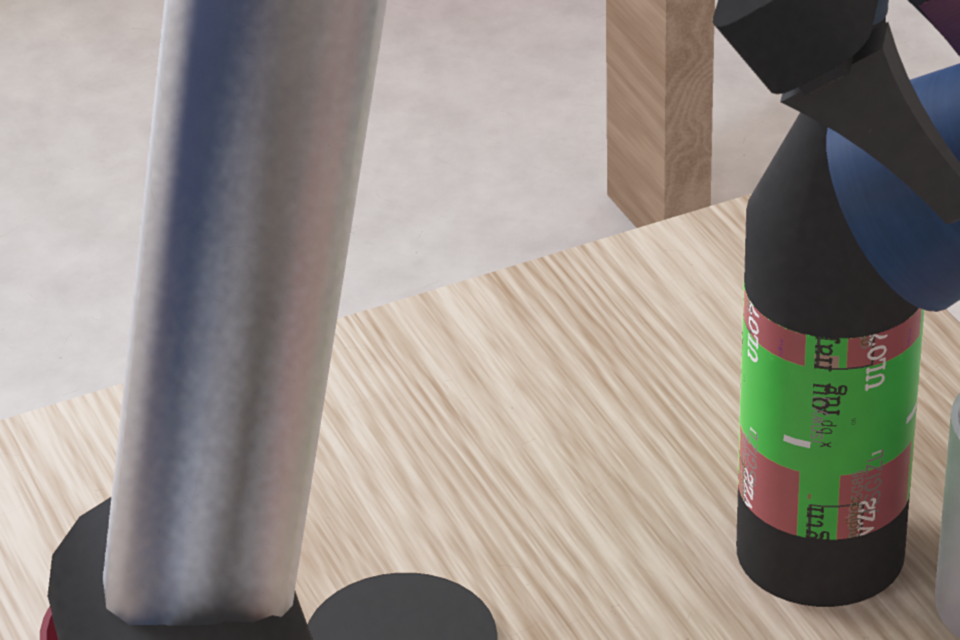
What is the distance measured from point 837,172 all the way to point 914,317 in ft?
0.77

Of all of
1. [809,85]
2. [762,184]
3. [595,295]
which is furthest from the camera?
[595,295]

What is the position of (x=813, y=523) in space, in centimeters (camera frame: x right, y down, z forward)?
(14.4, 8.8, 122.2)

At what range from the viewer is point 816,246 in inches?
44.81

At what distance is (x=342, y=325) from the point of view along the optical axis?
142.5 centimetres

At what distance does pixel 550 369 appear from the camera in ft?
4.57

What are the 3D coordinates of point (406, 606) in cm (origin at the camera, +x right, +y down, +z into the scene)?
(-3.3, 12.7, 125.4)

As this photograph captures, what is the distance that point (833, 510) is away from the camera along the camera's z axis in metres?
1.22

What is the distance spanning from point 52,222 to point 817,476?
5.696ft

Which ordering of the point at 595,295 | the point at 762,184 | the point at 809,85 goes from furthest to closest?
the point at 595,295, the point at 762,184, the point at 809,85

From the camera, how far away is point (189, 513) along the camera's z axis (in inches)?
35.93

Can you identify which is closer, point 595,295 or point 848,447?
point 848,447

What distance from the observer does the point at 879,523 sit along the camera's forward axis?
1229 millimetres

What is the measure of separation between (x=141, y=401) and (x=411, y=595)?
0.38m

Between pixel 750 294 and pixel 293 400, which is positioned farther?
pixel 750 294

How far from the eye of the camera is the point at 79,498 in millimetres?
1326

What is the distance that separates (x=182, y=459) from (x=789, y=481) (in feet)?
1.27

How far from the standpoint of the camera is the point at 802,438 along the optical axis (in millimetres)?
1196

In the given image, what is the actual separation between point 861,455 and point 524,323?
268 millimetres

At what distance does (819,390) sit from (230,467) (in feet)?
1.16

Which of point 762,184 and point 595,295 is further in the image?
point 595,295

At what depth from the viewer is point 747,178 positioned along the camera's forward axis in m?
2.86

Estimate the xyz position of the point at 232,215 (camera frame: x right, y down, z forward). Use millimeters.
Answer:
(-74, -31, 849)
